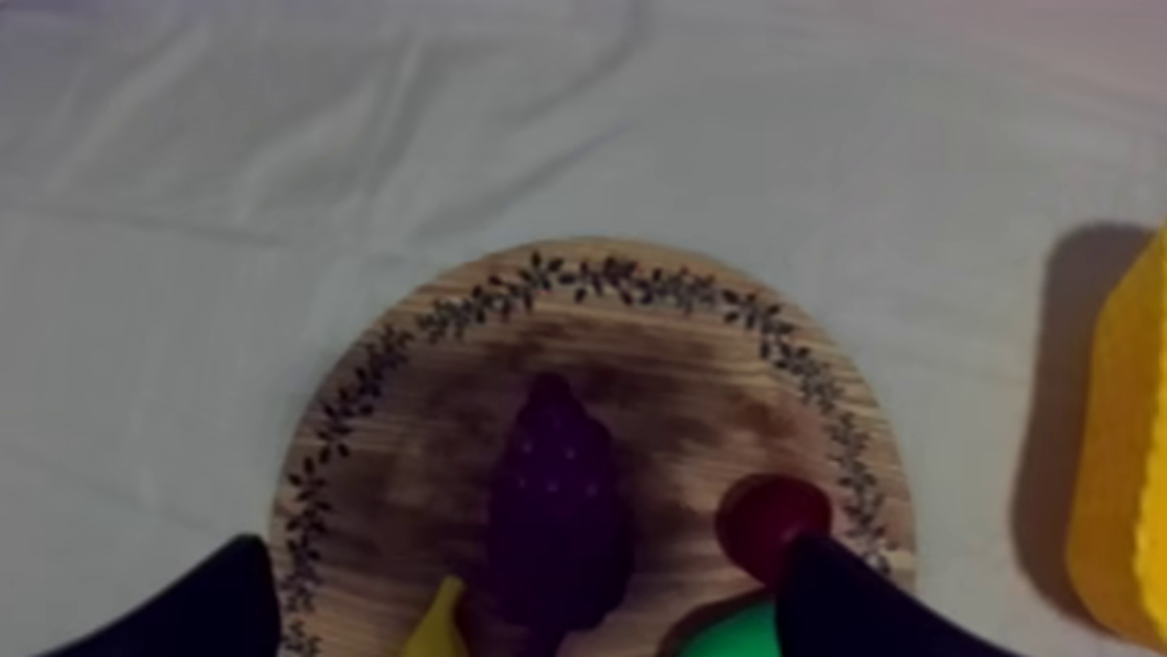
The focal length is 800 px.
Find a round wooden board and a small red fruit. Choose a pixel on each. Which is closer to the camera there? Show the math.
Round wooden board: pixel (719, 385), depth ~ 36.9 cm
Small red fruit: pixel (776, 506), depth ~ 31.9 cm
Compare the depths: 31.9 < 36.9
Closer to the camera: small red fruit
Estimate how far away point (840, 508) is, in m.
0.347
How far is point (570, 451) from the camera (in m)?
0.330
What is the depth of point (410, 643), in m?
0.339
